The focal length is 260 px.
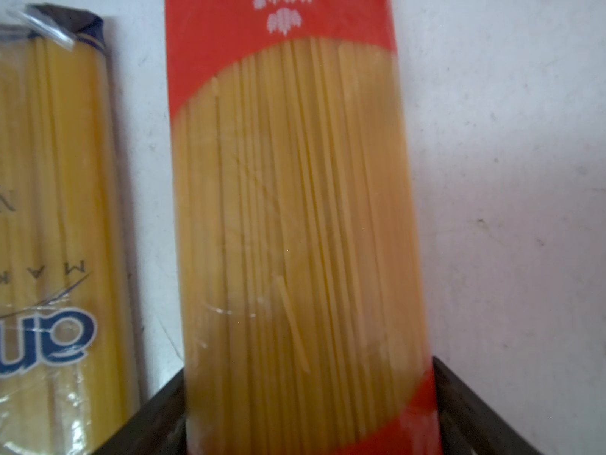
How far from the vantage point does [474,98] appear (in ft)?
0.33

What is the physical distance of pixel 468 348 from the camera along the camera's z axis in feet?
0.31

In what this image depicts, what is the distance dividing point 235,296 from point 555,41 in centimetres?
14.9

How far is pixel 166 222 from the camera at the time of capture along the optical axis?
0.339ft

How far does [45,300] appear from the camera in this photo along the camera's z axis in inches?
3.42

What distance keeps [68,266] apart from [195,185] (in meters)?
0.06

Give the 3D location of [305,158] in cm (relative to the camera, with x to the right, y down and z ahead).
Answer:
(0.1, -1.9, 7.5)

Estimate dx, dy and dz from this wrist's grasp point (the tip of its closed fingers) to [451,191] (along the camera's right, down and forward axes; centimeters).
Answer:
(5.8, -6.4, 0.4)

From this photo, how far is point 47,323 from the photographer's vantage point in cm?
8.7

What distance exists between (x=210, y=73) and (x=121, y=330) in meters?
0.09

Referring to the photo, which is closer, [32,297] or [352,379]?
[352,379]

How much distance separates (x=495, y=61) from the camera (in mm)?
100

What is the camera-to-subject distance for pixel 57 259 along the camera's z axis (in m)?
0.09

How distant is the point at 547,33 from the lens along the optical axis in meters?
0.10

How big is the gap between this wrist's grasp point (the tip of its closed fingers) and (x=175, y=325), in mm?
53

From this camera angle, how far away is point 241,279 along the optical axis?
6.9 cm

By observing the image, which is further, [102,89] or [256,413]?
[102,89]

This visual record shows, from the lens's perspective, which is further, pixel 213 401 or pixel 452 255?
pixel 452 255

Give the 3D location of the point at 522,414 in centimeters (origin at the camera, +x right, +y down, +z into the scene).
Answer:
(8.1, 6.5, 9.2)

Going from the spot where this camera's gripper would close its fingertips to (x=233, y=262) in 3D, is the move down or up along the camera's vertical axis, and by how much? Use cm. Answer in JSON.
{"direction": "up", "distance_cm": 4.1}

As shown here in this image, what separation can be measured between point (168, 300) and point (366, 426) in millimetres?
81

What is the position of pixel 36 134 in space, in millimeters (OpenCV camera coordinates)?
(-93, -31, 91)

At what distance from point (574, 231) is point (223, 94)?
13.4 centimetres

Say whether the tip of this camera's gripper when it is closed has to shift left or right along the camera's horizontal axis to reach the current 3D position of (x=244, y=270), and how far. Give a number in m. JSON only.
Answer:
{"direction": "left", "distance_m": 0.017}

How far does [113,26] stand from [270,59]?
86 millimetres
